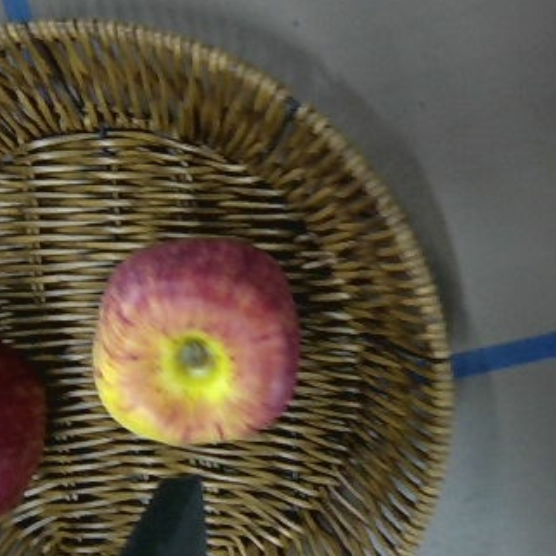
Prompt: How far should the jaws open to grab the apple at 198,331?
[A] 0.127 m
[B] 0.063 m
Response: B

